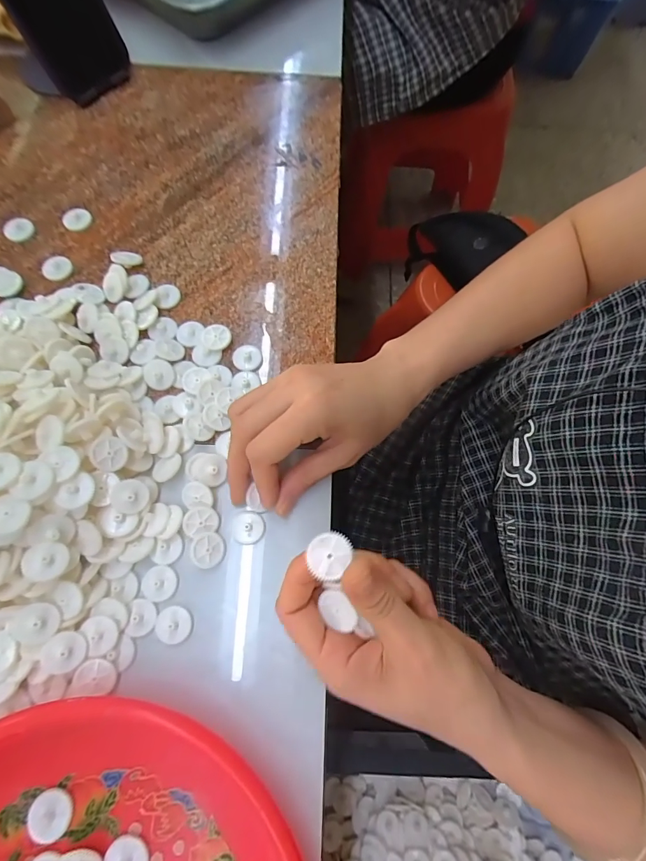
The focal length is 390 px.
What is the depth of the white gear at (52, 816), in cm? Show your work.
Opposite edges: (49, 788), (49, 845)
Real size ≈ 3.0 cm
Apparent size = 845 − 788 = 57 px
Distance from the camera = focal length × real size / apparent size = 390 × 3.0 / 57 = 20.5 cm
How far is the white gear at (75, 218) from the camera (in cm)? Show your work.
Opposite edges: (61, 219), (92, 219)
Real size ≈ 2.6 cm
Apparent size = 92 − 61 = 31 px
Distance from the camera = focal length × real size / apparent size = 390 × 2.6 / 31 = 32.7 cm
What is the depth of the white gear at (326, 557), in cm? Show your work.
Opposite edges: (329, 531), (329, 583)
Real size ≈ 2.4 cm
Apparent size = 583 − 531 = 52 px
Distance from the camera = focal length × real size / apparent size = 390 × 2.4 / 52 = 18.0 cm
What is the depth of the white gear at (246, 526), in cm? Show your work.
Opposite edges: (247, 511), (247, 545)
Real size ≈ 2.3 cm
Apparent size = 545 − 511 = 34 px
Distance from the camera = focal length × real size / apparent size = 390 × 2.3 / 34 = 26.4 cm
